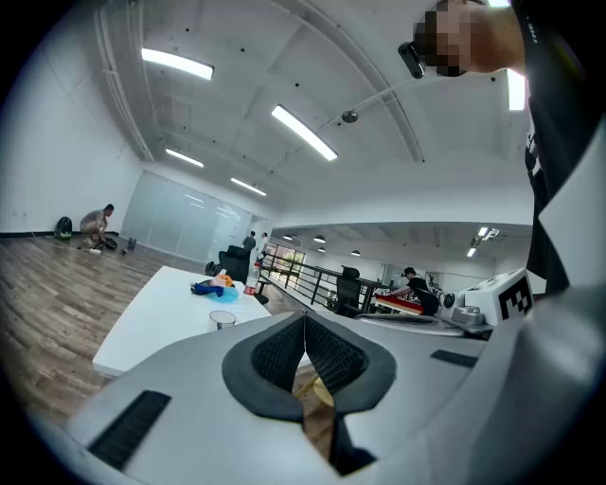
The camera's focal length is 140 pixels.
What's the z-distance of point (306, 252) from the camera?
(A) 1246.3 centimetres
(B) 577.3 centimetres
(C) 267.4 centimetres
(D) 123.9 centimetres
(B) 577.3 centimetres
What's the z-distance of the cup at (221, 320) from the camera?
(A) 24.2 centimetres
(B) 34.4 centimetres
(B) 34.4 centimetres
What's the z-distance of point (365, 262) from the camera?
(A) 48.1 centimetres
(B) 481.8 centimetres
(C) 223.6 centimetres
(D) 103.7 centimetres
(B) 481.8 centimetres
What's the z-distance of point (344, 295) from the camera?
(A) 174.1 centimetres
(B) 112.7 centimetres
(A) 174.1 centimetres
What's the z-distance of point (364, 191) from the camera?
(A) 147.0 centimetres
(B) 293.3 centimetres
(B) 293.3 centimetres
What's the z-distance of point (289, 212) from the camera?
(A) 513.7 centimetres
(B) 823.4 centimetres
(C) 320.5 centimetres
(A) 513.7 centimetres
